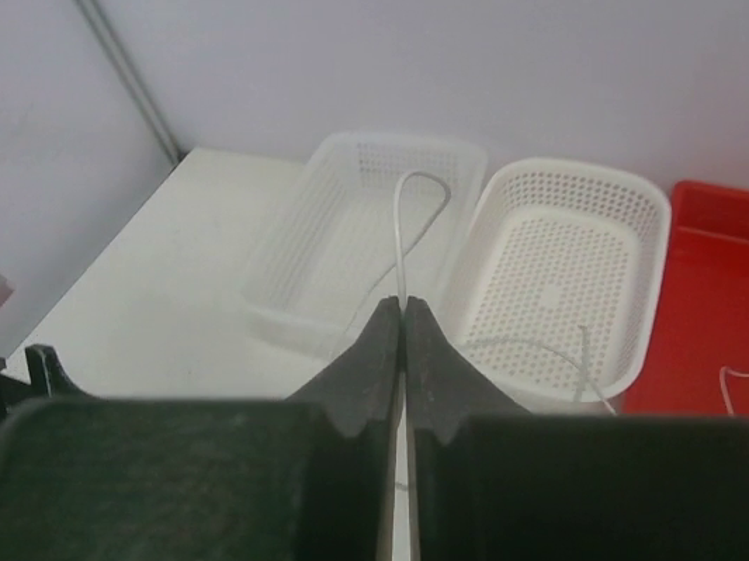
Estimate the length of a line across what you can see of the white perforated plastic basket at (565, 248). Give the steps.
Actual size ~ 23.6 cm
Edges: (458, 260), (654, 309)
Size in the image = sqrt((654 - 458)**2 + (309 - 260)**2) = 202 px
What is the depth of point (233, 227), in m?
0.917
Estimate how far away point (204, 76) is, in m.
0.920
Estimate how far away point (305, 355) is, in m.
0.734
